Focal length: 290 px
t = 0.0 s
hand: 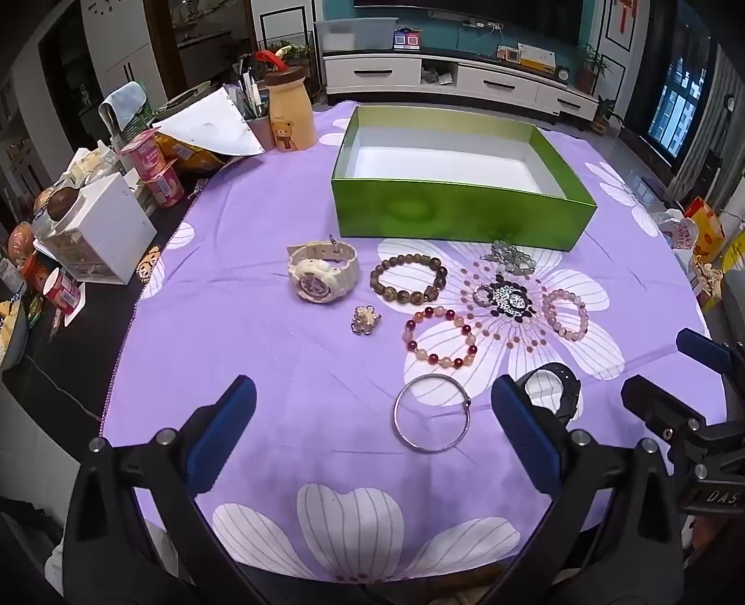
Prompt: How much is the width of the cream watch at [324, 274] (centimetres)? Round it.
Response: 6cm

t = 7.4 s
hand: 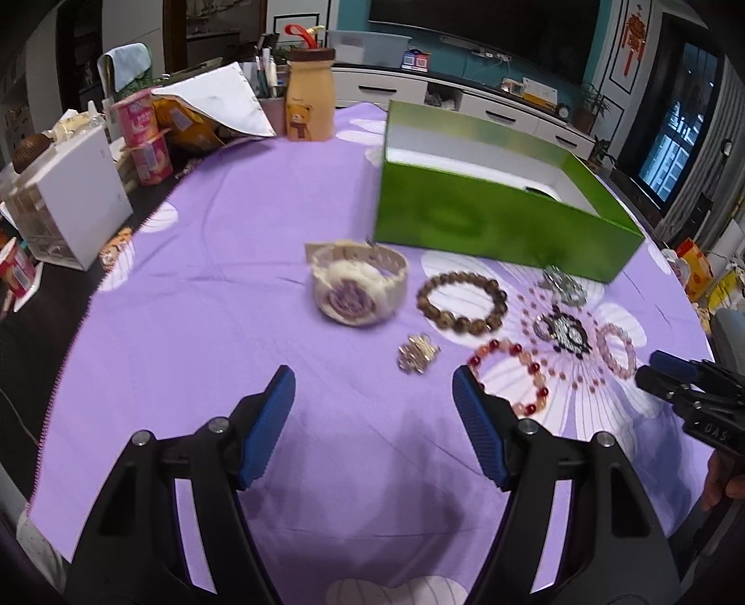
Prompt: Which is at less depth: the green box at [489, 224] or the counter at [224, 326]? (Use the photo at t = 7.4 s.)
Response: the counter

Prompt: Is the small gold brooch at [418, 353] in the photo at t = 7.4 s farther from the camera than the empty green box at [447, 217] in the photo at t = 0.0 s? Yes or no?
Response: no

